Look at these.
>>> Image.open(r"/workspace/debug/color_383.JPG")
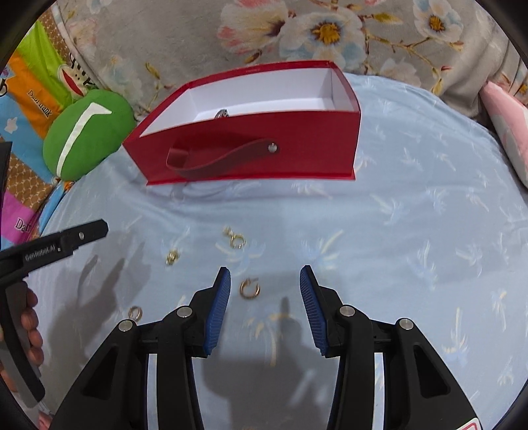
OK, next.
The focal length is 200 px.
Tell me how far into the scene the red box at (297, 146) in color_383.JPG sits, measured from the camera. 8.5 in
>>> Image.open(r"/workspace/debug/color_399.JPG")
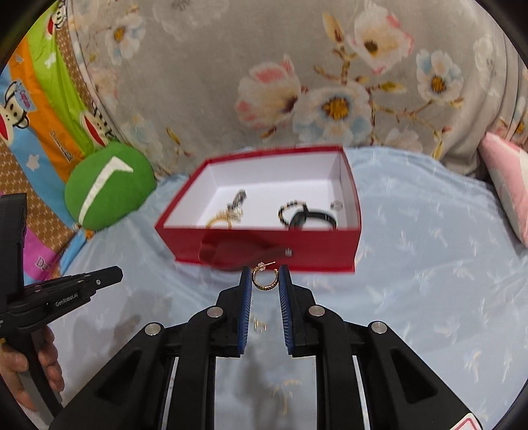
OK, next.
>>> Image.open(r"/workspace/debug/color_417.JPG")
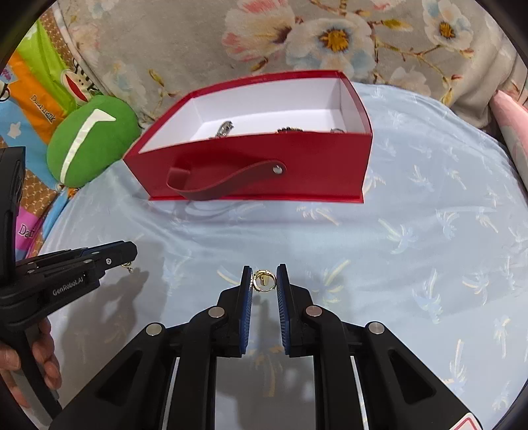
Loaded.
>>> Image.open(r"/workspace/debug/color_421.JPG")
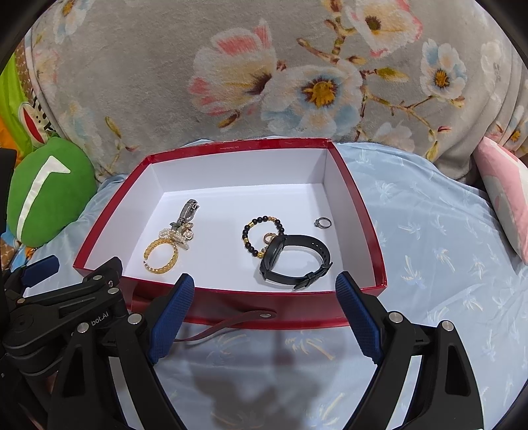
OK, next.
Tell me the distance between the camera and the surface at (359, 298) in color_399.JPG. 9.8 in
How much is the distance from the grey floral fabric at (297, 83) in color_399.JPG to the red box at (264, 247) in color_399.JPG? 15.4 in
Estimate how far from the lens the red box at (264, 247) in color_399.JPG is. 11.3 in
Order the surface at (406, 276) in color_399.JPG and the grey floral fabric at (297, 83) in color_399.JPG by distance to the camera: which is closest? the surface at (406, 276) in color_399.JPG
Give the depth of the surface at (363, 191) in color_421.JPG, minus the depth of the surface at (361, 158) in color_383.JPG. 3.3 in
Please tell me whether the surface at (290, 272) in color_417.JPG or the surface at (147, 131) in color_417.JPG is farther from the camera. the surface at (147, 131) in color_417.JPG
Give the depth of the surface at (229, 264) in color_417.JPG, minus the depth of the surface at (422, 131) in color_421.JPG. -6.1 in
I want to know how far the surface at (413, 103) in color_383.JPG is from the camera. 12.4 in
